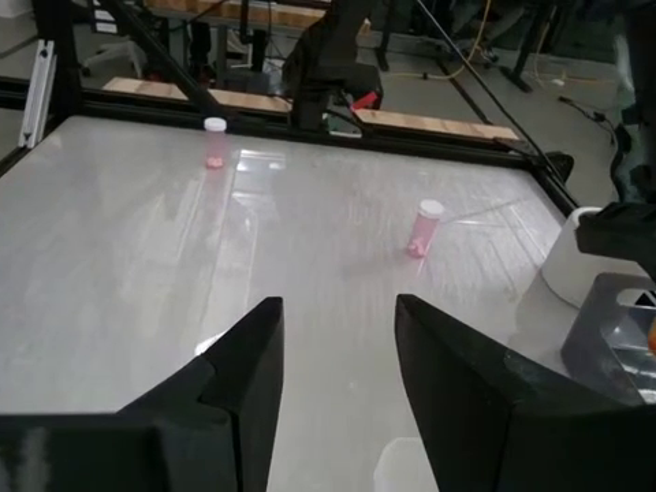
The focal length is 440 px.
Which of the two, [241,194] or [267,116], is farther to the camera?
[267,116]

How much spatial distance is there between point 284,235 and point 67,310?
0.732ft

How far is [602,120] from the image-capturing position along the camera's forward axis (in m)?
3.559

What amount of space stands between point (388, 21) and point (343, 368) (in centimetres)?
440.8

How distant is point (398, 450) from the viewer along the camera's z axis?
31.4 centimetres

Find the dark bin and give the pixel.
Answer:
(617,335)

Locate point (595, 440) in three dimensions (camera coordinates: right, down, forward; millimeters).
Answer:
(27, 20, 46)

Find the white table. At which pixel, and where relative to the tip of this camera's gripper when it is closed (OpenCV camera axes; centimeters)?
(77, 274), offset (-23.3, 0.7, 28.5)

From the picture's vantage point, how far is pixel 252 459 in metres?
0.069

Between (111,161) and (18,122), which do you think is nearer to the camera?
(111,161)

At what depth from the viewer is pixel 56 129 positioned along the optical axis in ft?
1.971

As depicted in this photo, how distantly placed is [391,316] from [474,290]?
10.6 cm

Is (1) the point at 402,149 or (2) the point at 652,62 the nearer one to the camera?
(2) the point at 652,62

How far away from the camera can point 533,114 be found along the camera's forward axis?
340.8cm

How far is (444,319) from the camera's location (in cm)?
9.2

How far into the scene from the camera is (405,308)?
0.100 meters

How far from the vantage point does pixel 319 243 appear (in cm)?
48.9

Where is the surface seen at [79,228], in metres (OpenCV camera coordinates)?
(-0.254, -0.017, 0.443)

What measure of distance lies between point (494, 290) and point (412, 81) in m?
3.484
